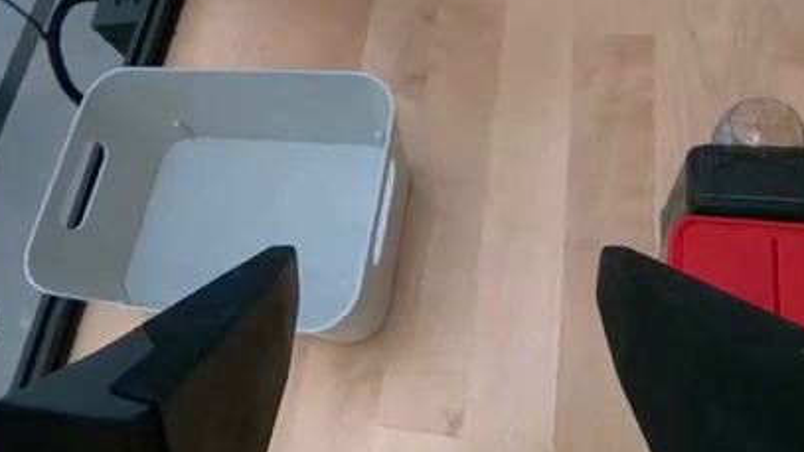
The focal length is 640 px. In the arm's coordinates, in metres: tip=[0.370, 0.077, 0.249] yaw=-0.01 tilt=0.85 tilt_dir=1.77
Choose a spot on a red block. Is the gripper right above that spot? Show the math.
Red block: pixel (771, 263)
Going straight down, the gripper lands at: (522, 428)
Error right in the image ≈ 0.107 m
Error up in the image ≈ 0.051 m
Image right, in the arm's axes = (cos(yaw), sin(yaw)) = (cos(-0.01), sin(-0.01)) = (1.000, -0.010)
Image up, in the arm's axes = (-sin(yaw), cos(yaw)) = (0.010, 1.000)
Move = error right × image right + error up × image up = 0.107 × (1.000, -0.010) + 0.051 × (0.010, 1.000) = (0.108, 0.050) m
Goal = tip + move = (0.370, 0.077) + (0.108, 0.050) = (0.478, 0.127) m
Length of the move = √(0.108² + 0.050²) = 0.119 m
Lined up (within 0.02 m)? 0.119 ≥ 0.02, so no
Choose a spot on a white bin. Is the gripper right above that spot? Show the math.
White bin: pixel (222, 164)
Going straight down, the gripper lands at: (522, 428)
Error right in the image ≈ -0.183 m
Error up in the image ≈ 0.169 m
Image right, in the arm's axes = (cos(yaw), sin(yaw)) = (cos(-0.01), sin(-0.01)) = (1.000, -0.010)
Image up, in the arm's axes = (-sin(yaw), cos(yaw)) = (0.010, 1.000)
Move = error right × image right + error up × image up = -0.183 × (1.000, -0.010) + 0.169 × (0.010, 1.000) = (-0.181, 0.171) m
Goal = tip + move = (0.370, 0.077) + (-0.181, 0.171) = (0.189, 0.248) m
Length of the move = √((-0.181)² + 0.171²) = 0.249 m
Lined up (within 0.02 m)? 0.249 ≥ 0.02, so no
